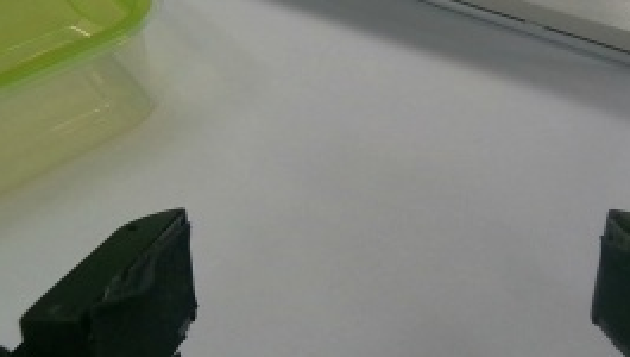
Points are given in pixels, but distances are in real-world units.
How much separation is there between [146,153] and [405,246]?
4.52 inches

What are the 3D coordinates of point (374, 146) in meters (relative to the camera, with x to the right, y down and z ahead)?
(0.025, -0.013, 0.211)

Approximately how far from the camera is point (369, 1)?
282mm

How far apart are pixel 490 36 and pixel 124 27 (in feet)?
0.545

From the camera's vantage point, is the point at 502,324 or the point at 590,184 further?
the point at 590,184

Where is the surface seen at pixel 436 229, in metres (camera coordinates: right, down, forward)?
(0.044, 0.018, 0.182)

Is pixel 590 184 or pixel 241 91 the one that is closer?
pixel 590 184

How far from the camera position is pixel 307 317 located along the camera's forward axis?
0.164 metres

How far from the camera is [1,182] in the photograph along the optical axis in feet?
0.710

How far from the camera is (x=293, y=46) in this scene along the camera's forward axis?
261 mm

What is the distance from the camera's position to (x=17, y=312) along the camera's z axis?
0.580 ft

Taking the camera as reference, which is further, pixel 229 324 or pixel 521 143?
pixel 521 143

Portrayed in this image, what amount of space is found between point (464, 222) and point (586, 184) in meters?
0.051

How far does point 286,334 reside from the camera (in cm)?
16.2

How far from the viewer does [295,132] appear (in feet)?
0.725

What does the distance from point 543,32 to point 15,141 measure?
0.245 metres

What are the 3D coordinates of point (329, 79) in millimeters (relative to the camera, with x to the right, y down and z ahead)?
(7, -45, 242)

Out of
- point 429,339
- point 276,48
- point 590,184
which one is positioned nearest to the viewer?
point 429,339

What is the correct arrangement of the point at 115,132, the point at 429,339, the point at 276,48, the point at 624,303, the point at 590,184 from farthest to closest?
the point at 276,48 → the point at 115,132 → the point at 590,184 → the point at 429,339 → the point at 624,303

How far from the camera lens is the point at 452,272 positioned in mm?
170

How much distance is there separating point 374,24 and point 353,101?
0.059m

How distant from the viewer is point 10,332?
0.172 m

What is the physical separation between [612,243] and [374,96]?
0.513 feet
